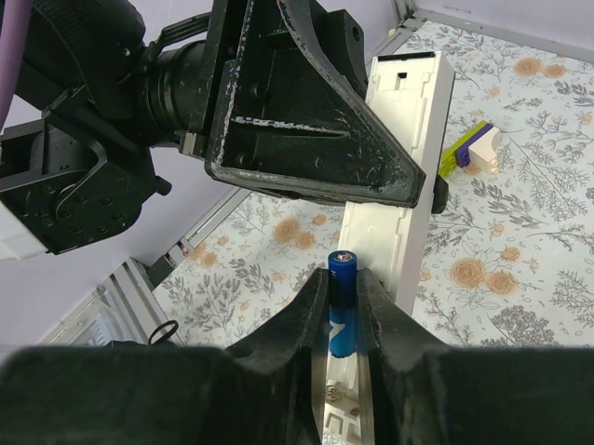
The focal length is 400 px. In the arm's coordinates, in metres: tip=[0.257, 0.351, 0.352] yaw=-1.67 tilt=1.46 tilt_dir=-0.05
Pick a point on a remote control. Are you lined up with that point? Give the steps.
Remote control: pixel (409, 140)
Going straight down, the gripper lands at: (342, 277)
Gap right in the picture ≈ 0.033 m
Gap up in the picture ≈ 0.042 m
Picture right, in the arm's axes = (cos(yaw), sin(yaw)) = (cos(-1.67), sin(-1.67)) = (-0.099, -0.995)
Picture up, in the arm's axes = (-sin(yaw), cos(yaw)) = (0.995, -0.099)
Move = gap right × picture right + gap up × picture up = 0.033 × (-0.099, -0.995) + 0.042 × (0.995, -0.099) = (0.039, -0.037) m
Target = tip + move = (0.257, 0.351) + (0.039, -0.037) = (0.296, 0.314) m
Length of the move = √(0.039² + (-0.037)²) = 0.054 m
Lined up (within 0.02 m)? 0.054 ≥ 0.02, so no
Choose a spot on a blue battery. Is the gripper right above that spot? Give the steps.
Blue battery: pixel (343, 307)
Going straight down, the gripper lands at: (342, 277)
Gap right in the picture ≈ -0.001 m
Gap up in the picture ≈ -0.010 m
Picture right, in the arm's axes = (cos(yaw), sin(yaw)) = (cos(-1.67), sin(-1.67)) = (-0.099, -0.995)
Picture up, in the arm's axes = (-sin(yaw), cos(yaw)) = (0.995, -0.099)
Move = gap right × picture right + gap up × picture up = -0.001 × (-0.099, -0.995) + (-0.010) × (0.995, -0.099) = (-0.010, 0.002) m
Target = tip + move = (0.257, 0.351) + (-0.010, 0.002) = (0.247, 0.353) m
Length of the move = √((-0.010)² + 0.002²) = 0.010 m
Lined up (within 0.02 m)? 0.010 < 0.02, so yes
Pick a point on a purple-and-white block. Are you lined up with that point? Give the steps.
Purple-and-white block: pixel (472, 147)
Going straight down, the gripper lands at: (342, 277)
Gap right in the picture ≈ 0.067 m
Gap up in the picture ≈ 0.319 m
Picture right, in the arm's axes = (cos(yaw), sin(yaw)) = (cos(-1.67), sin(-1.67)) = (-0.099, -0.995)
Picture up, in the arm's axes = (-sin(yaw), cos(yaw)) = (0.995, -0.099)
Move = gap right × picture right + gap up × picture up = 0.067 × (-0.099, -0.995) + 0.319 × (0.995, -0.099) = (0.311, -0.098) m
Target = tip + move = (0.257, 0.351) + (0.311, -0.098) = (0.568, 0.253) m
Length of the move = √(0.311² + (-0.098)²) = 0.326 m
Lined up (within 0.02 m)? 0.326 ≥ 0.02, so no
